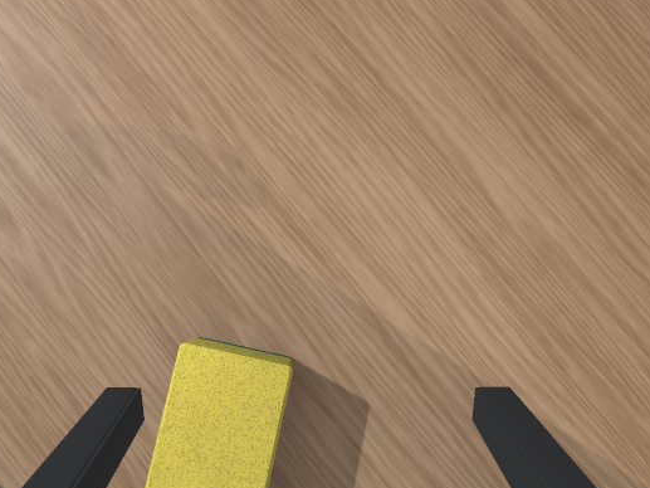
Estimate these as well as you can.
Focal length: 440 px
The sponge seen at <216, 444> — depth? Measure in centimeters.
Close to 25.3 cm.
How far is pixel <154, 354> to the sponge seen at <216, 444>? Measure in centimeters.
Around 8.1 cm, point to point.
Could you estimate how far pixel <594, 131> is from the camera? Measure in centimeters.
Close to 33.0 cm.
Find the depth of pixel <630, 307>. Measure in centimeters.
31.6 cm.
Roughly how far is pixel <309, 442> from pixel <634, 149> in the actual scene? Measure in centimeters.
Around 31.2 cm.
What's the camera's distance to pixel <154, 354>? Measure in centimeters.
The depth is 29.6 cm.
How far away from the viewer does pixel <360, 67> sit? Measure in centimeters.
It's roughly 32.6 cm from the lens.
